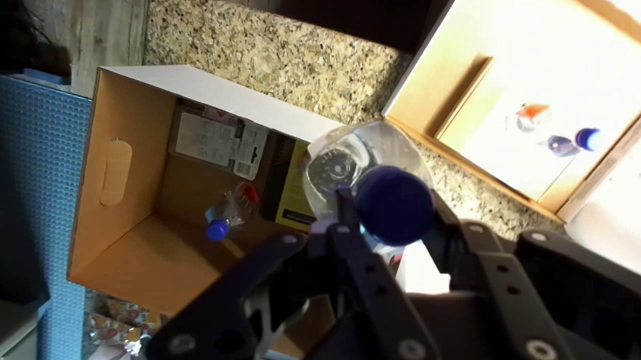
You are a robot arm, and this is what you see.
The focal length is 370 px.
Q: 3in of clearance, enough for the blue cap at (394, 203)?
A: Yes
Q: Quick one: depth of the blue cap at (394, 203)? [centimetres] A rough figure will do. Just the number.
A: 15
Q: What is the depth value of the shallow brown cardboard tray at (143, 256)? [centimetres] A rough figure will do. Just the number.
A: 62
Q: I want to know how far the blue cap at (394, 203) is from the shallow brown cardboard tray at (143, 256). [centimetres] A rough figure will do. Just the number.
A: 59
